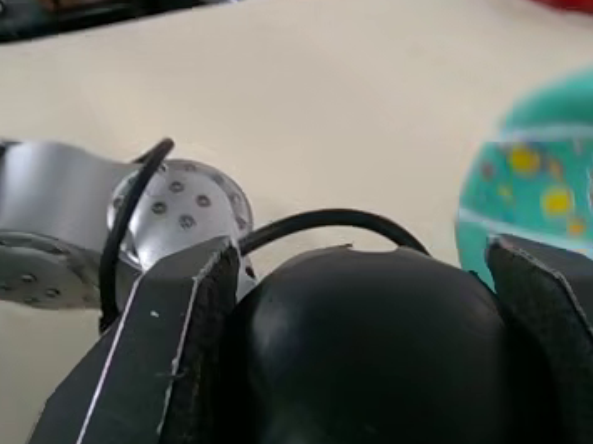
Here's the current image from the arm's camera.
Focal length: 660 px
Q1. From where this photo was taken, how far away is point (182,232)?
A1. ~9.5 inches

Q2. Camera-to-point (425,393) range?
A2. ~2.7 inches

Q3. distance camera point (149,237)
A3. ~9.4 inches

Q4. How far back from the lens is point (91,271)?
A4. ~9.8 inches

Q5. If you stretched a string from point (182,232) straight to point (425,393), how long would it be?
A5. ~7.2 inches

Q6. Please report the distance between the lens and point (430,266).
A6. ~3.4 inches

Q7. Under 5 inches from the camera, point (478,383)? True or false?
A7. true

